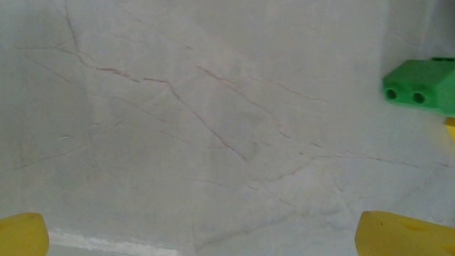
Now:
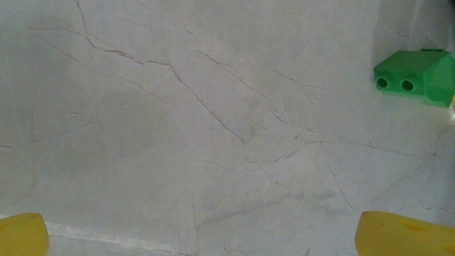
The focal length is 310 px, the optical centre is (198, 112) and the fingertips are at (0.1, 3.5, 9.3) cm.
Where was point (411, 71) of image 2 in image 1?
[422, 82]
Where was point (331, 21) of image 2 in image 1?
[338, 31]
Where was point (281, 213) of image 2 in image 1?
[286, 231]
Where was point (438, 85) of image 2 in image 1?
[452, 98]
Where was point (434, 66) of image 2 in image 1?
[446, 77]
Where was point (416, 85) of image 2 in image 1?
[427, 97]
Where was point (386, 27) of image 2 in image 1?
[396, 35]
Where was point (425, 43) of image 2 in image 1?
[436, 51]
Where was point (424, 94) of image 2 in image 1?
[437, 107]
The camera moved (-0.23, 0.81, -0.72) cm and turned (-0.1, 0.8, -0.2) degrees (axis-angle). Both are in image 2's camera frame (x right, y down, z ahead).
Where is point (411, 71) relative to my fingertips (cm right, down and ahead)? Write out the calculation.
Same point in image 1: (422, 82)
Lens distortion: small
Corrected for the turn = (422, 82) rotated by (0.1, -0.8, 0.2) degrees = (416, 83)
Shift in y = 83 − 71 = 12 px
Pixels from centre = 83 − 112 = -29 px
Depth = (focal length × move down − pixels from centre × move ahead) / shift = (310 × 0.81 − (-29) × (-0.72)) / 12 = (251.1 − 20.88) / 12 = 230.22 / 12 = 19.2 cm
Right of the camera = (x − centre x) × depth / focal length = (411 − 198) × 19.2 / 310 = 13.2 cm
Down from the camera = (y − centre y) × depth / focal length = (71 − 112) × 19.2 / 310 = -2.5 cm
From the fingertips = (right, down, depth) − fingertips = (13.2, -2.5, 19.2) − (0.1, 3.5, 9.3) = (13.1, -6.0, 9.9) cm
Between the fingers? no
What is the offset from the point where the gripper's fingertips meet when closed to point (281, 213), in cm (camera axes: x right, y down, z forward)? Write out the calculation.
Same point in image 1: (286, 231)
Lens distortion: small
Corrected for the turn = (286, 231) rotated by (0.1, -0.8, 0.2) degrees = (281, 230)
Shift in y = 230 − 213 = 17 px
Pixels from centre = 230 − 112 = 118 px
Depth = (focal length × move down − pixels from centre × move ahead) / shift = (310 × 0.81 − 118 × (-0.72)) / 17 = (251.1 − (-84.96)) / 17 = 336.06 / 17 = 19.8 cm
Right of the camera = (x − centre x) × depth / focal length = (281 − 198) × 19.8 / 310 = 5.3 cm
Down from the camera = (y − centre y) × depth / focal length = (213 − 112) × 19.8 / 310 = 6.5 cm
From the fingertips = (right, down, depth) − fingertips = (5.3, 6.5, 19.8) − (0.1, 3.5, 9.3) = (5.2, 3.0, 10.5) cm
Between the fingers? no
